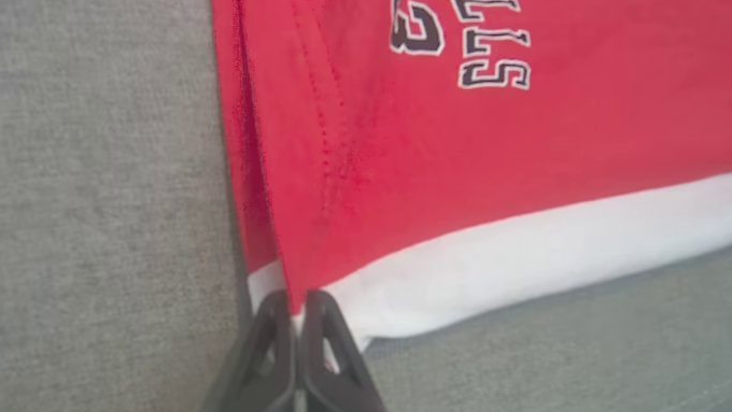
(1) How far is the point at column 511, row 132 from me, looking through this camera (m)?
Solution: 0.152 m
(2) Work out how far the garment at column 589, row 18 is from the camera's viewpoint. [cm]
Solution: 18.1 cm
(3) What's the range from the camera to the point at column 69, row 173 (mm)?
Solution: 99 mm
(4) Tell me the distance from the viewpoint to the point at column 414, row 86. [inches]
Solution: 5.5 in
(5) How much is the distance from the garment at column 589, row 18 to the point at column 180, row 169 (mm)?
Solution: 140 mm
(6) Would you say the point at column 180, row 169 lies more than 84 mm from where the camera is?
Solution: yep
